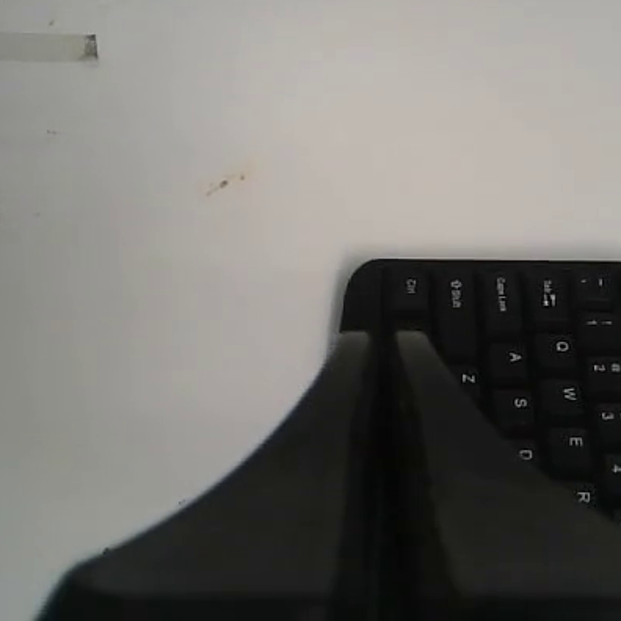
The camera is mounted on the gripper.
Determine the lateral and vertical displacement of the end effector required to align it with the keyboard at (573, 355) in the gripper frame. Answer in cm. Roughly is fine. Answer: right 8 cm, then down 8 cm
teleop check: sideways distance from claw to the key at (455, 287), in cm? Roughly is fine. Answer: right 3 cm
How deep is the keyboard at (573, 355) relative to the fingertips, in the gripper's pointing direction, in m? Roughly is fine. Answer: 0.16 m
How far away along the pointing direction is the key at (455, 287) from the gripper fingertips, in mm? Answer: 187 mm
